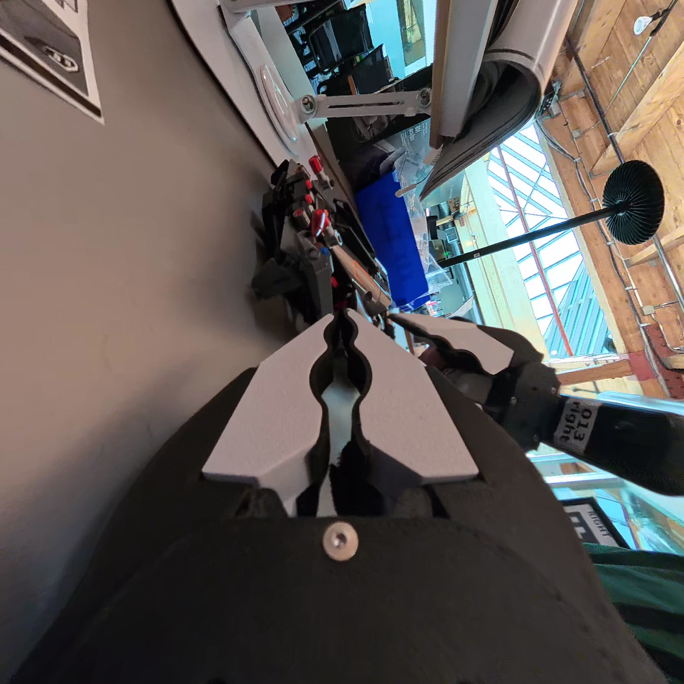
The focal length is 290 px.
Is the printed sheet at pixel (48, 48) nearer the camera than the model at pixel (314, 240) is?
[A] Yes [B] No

A

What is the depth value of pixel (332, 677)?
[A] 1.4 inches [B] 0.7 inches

A

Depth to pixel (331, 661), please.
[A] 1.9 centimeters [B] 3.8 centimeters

B

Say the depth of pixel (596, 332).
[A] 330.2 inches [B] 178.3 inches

B

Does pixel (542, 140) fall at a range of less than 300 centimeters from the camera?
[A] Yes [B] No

B

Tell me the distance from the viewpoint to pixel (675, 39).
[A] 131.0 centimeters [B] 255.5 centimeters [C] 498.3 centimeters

B

